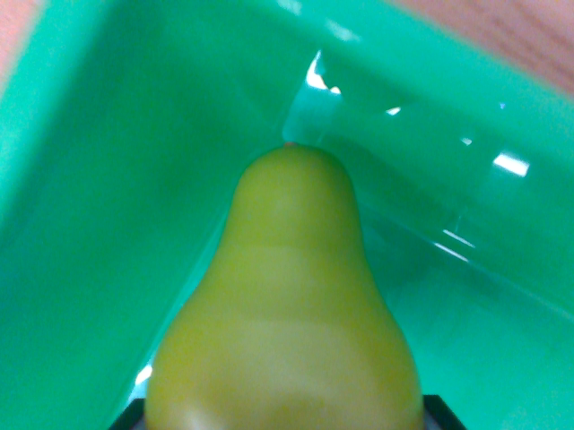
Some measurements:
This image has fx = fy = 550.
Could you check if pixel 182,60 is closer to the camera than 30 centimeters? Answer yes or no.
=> Yes
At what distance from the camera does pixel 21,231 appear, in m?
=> The depth is 0.113 meters.
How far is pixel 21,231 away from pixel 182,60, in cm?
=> Close to 5.4 centimeters.
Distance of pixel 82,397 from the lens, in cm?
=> It's 20.2 centimeters away.
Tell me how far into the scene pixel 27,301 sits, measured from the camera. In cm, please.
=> The depth is 13.1 centimeters.
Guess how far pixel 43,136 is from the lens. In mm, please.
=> The camera is 103 millimeters from pixel 43,136.
